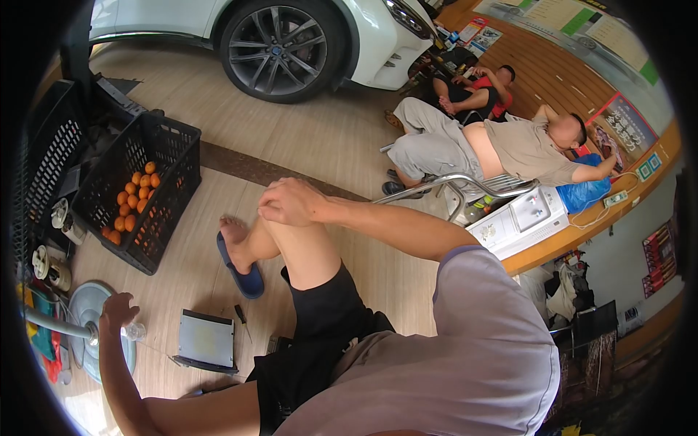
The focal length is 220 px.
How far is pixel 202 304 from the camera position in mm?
597

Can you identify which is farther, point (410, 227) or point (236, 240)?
point (236, 240)

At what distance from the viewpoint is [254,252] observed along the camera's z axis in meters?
0.542

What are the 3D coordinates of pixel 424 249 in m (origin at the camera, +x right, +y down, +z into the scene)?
(0.117, 0.041, 0.336)

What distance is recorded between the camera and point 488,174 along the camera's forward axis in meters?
0.940

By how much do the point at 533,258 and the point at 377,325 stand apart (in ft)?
4.523

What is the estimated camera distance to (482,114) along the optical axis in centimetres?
134.0

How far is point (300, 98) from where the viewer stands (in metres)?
1.205

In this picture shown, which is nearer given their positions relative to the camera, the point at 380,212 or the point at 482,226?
the point at 380,212

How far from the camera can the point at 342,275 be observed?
18.70 inches

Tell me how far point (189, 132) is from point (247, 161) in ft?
1.259

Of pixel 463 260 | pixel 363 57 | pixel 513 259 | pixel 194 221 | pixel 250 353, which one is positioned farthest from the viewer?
pixel 513 259

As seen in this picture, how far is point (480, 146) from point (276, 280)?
3.549 feet

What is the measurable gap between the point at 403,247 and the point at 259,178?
2.611 ft

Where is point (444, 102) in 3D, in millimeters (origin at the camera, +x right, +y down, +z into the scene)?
(706, -911, 1380)

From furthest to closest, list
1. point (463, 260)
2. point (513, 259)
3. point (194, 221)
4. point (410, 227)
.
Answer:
point (513, 259)
point (194, 221)
point (410, 227)
point (463, 260)

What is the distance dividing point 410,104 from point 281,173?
2.649 feet

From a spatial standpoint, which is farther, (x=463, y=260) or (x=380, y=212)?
(x=380, y=212)

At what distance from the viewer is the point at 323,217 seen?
381 millimetres

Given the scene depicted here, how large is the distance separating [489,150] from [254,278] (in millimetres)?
1151

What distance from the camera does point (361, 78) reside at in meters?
1.069

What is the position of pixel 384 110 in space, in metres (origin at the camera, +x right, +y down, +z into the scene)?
(0.302, -1.014, 1.788)

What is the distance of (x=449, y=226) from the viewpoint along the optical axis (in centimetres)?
33.6
